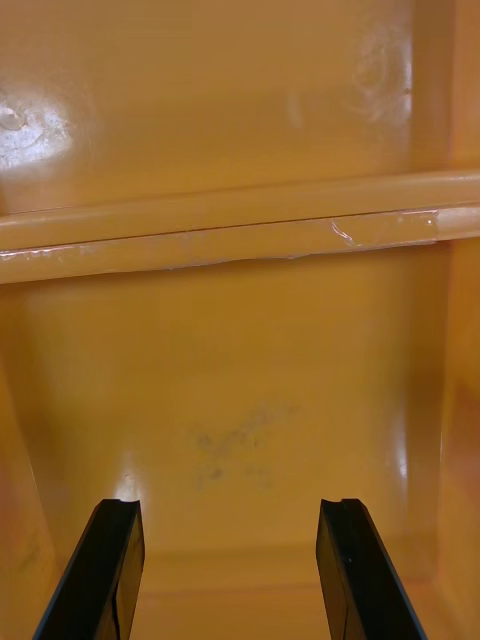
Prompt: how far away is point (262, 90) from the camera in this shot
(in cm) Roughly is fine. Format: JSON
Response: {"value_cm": 22}

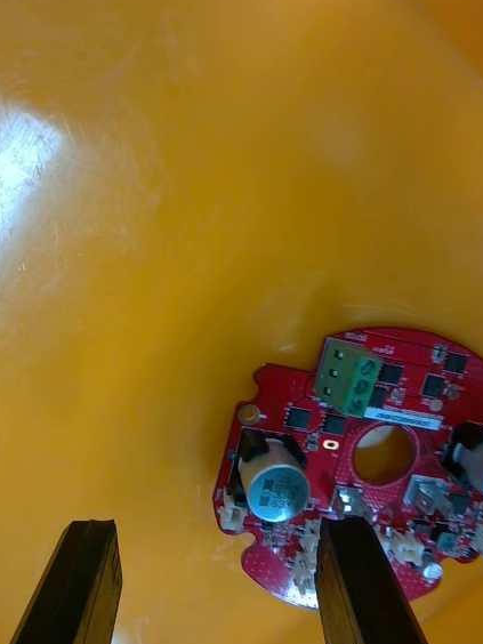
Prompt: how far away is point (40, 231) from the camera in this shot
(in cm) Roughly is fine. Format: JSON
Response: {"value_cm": 10}

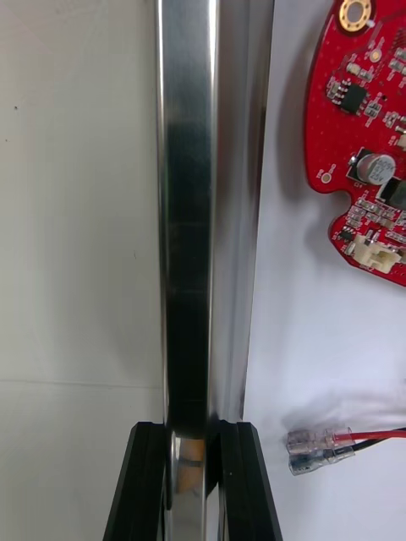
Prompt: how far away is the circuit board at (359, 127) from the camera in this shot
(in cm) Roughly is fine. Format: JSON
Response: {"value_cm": 7}

